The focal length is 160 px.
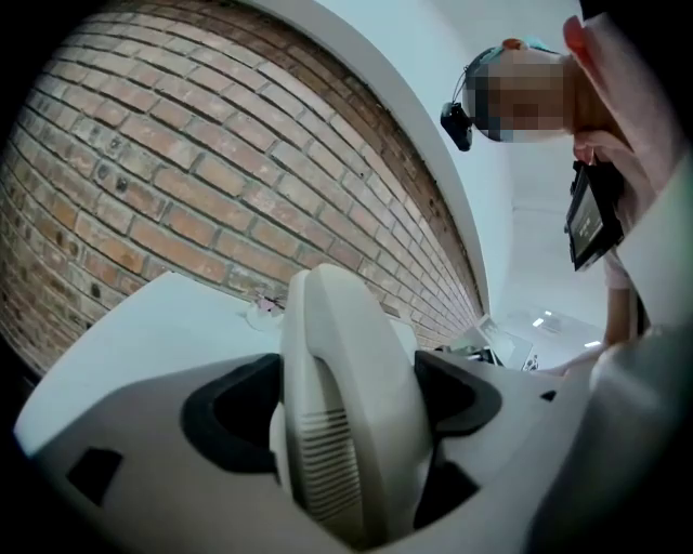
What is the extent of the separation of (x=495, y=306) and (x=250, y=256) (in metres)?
2.877

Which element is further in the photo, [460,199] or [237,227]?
[460,199]

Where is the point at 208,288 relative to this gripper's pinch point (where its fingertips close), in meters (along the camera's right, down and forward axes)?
(-0.293, -0.027, 0.166)

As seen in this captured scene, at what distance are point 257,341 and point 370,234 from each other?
40.3cm

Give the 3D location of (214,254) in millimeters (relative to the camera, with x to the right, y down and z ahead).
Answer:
(-267, -42, 276)

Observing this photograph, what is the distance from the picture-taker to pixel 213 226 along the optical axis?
26.3 cm

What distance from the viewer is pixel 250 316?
0.782ft

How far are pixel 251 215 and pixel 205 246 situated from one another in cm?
11.3

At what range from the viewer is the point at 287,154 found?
0.302 m

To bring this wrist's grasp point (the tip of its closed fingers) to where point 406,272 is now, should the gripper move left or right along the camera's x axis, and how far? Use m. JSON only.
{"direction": "right", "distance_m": 0.227}

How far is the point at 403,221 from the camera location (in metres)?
0.551

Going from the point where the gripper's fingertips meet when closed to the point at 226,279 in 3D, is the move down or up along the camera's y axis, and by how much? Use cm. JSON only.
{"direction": "up", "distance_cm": 4.5}

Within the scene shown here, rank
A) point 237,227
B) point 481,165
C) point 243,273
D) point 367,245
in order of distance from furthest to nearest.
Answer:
1. point 481,165
2. point 367,245
3. point 243,273
4. point 237,227

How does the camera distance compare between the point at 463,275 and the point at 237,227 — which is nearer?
the point at 237,227

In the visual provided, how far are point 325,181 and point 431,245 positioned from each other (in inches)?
21.77

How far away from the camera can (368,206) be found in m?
0.454

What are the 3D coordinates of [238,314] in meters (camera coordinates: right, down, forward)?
(-0.204, 0.073, 0.270)

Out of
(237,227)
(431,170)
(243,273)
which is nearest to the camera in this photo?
(237,227)

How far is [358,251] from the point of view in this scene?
1.550 feet

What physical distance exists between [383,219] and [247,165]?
397 mm

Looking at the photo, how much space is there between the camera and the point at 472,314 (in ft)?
5.142

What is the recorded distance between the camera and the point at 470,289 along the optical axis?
1.244 m

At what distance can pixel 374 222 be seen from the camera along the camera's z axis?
47.8cm

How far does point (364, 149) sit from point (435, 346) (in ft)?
4.177

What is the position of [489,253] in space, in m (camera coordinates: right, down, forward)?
(0.999, -0.153, 0.927)

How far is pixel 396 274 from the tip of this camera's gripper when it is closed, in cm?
51.9

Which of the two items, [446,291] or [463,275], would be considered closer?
[446,291]
